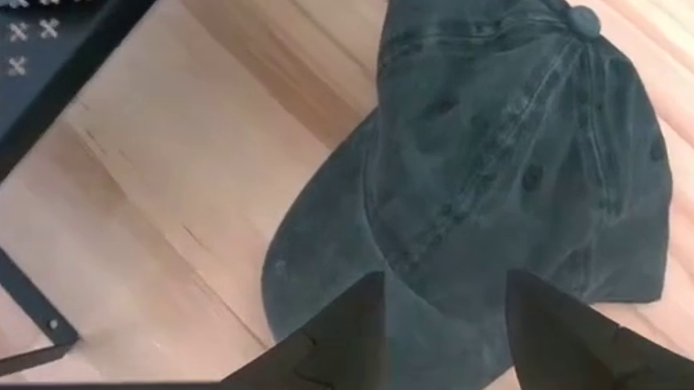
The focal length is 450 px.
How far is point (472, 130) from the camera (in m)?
0.190
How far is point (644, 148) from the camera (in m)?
0.202
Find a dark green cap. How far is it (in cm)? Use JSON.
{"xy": [523, 167], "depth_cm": 19.1}
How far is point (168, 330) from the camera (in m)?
0.278
